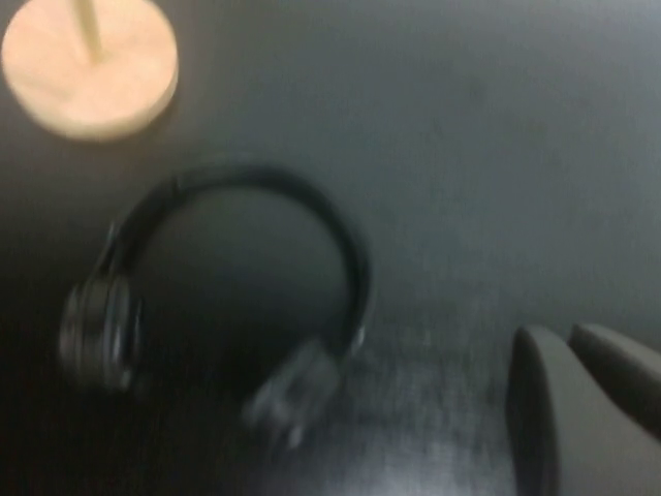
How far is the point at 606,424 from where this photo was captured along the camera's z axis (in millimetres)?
77

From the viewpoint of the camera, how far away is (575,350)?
104 mm

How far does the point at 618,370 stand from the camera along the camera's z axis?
94 millimetres

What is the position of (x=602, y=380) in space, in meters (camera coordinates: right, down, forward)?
(0.041, 0.018, 0.091)

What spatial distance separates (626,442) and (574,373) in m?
0.02

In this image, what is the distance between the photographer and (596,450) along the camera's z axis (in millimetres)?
71

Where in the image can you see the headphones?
(297,389)

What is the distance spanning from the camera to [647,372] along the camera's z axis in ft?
0.30

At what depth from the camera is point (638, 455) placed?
69mm

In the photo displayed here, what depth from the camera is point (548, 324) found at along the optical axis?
1.119 ft

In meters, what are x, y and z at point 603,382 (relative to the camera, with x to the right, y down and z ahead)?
(0.041, 0.018, 0.091)

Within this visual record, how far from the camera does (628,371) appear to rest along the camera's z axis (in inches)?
3.67
